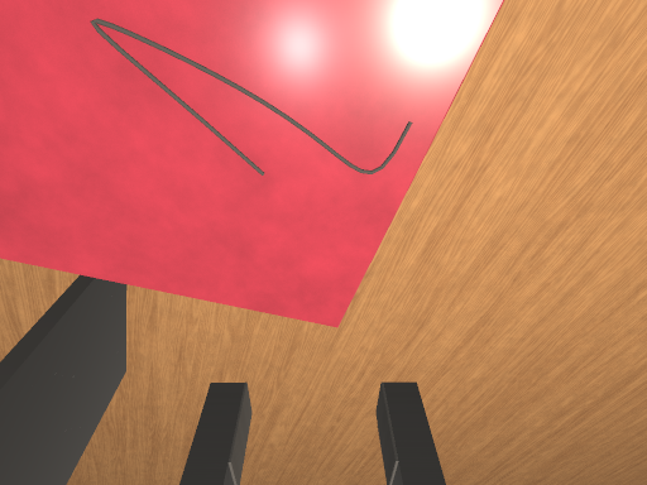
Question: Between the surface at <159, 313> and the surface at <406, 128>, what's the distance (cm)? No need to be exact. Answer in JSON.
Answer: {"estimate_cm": 154}

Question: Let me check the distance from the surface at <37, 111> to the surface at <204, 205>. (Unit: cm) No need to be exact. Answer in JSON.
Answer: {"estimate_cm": 16}

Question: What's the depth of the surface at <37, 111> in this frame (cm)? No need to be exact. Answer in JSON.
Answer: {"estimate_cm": 30}

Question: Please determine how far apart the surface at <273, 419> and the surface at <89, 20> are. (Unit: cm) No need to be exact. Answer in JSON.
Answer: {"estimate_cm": 222}

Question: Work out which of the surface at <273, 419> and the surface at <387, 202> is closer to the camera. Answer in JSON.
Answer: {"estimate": "surface at <387, 202>"}

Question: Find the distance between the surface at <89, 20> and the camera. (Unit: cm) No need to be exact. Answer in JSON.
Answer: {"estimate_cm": 26}

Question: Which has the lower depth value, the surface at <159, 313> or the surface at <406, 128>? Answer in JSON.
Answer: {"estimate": "surface at <406, 128>"}

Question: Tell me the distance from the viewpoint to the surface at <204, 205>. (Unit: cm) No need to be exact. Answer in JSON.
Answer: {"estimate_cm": 35}

